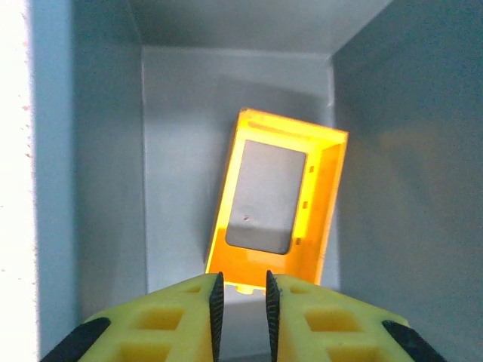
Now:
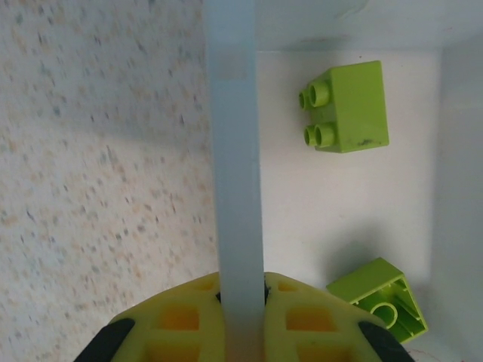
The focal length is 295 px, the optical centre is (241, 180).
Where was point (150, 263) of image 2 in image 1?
out of view
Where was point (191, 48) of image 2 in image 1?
out of view
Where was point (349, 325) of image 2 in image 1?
on the gripper
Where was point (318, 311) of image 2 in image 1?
on the gripper
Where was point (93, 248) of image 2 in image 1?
out of view
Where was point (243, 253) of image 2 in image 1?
out of view
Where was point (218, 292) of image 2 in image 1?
on the gripper
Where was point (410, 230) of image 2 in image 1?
out of view
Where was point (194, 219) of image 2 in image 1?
out of view
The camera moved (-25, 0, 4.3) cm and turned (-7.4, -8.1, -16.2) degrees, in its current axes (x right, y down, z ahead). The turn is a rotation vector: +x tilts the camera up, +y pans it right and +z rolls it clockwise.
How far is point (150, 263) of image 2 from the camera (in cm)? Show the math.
Same point in image 1: out of view, so can't triangulate
Depth by eye ≈ 15.1 cm
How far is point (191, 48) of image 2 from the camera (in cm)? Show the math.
Same point in image 1: out of view, so can't triangulate
Depth by eye ≈ 13.8 cm
